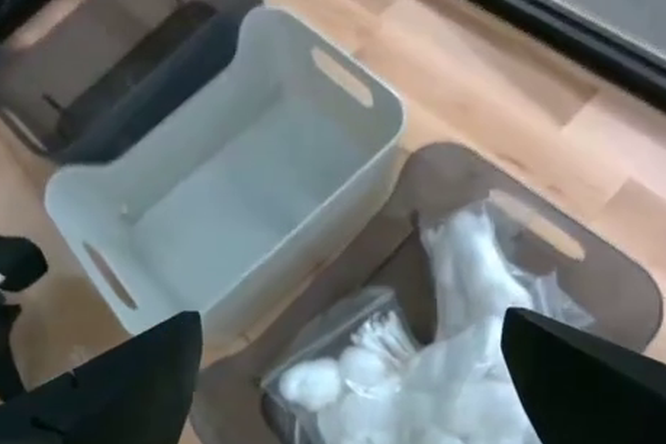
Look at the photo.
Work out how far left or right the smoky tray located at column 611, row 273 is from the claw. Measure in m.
right 0.126

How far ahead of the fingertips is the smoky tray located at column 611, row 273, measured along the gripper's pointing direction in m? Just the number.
0.106

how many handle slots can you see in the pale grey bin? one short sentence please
you can see two handle slots in the pale grey bin.

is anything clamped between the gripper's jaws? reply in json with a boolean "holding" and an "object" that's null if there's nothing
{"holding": false, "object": null}

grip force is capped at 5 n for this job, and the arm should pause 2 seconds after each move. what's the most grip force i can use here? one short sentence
the grip force is capped at 5 n.

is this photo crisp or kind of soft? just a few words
a bit soft and blurry

